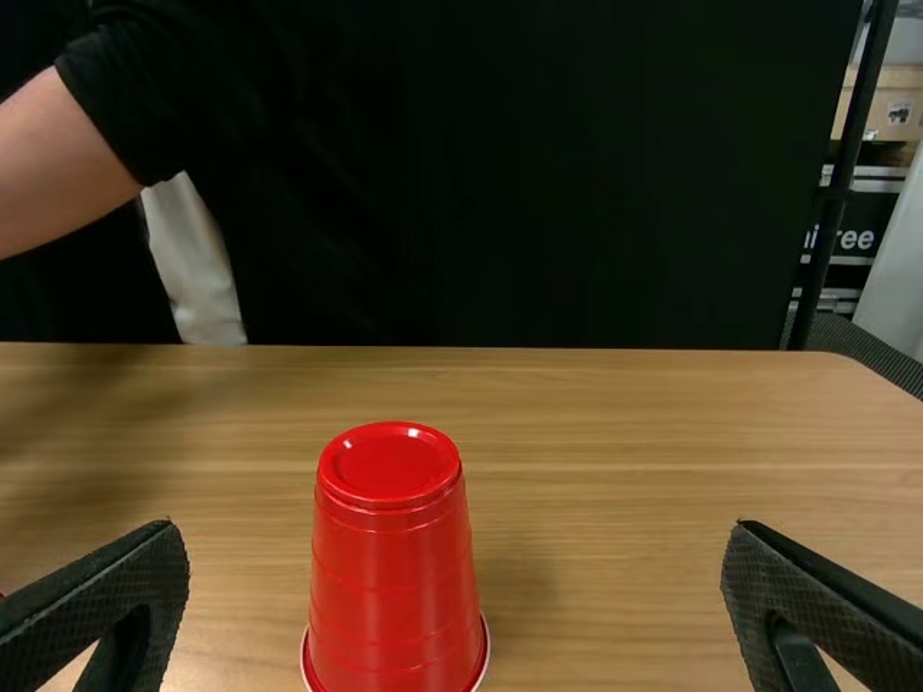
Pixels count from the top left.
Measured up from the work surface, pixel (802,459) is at 0 mm.
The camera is 258 mm above the work surface.
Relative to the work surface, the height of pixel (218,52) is 293 mm.
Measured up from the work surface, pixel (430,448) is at 114 mm.
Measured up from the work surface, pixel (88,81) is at 271 mm.
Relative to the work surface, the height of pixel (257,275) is 69 mm.
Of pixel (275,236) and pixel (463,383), pixel (275,236) is higher.
